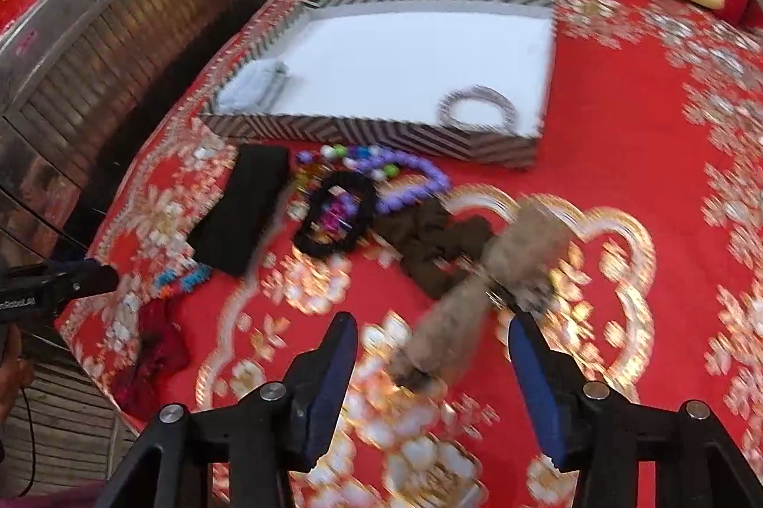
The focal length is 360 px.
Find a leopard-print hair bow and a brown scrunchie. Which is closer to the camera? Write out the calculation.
Leopard-print hair bow: pixel (481, 295), depth ≈ 17.9 cm
Brown scrunchie: pixel (440, 245), depth ≈ 21.0 cm
Compare the depths: 17.9 < 21.0
Answer: leopard-print hair bow
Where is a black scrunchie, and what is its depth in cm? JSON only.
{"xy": [337, 218], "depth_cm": 24.5}
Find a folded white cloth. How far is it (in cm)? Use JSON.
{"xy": [255, 86], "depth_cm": 31.2}
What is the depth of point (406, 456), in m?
0.172
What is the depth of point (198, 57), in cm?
52.6
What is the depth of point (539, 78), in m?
0.285
